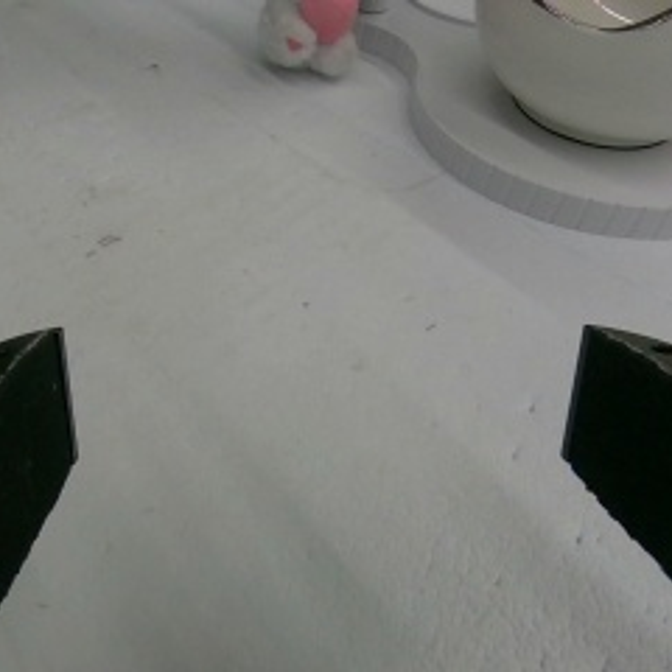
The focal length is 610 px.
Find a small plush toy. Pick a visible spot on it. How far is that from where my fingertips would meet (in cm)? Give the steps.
Where the fingertips would meet: pixel (302, 371), depth: about 11.2 cm
Small plush toy: pixel (309, 35), depth: about 30.1 cm
Forward = object depth - fingertip depth = 30.1 - 11.2 = 18.9 cm
Right of the fingertips: about 1.9 cm
Down from the fingertips: about -15.6 cm
Total distance = sqrt(forward^2 + right^2 + down^2) = sqrt(18.9^2 + 1.9^2 + (-15.6)^2) = 24.6 cm
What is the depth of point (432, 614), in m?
0.149
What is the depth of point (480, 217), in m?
0.252
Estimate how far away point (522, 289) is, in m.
0.224
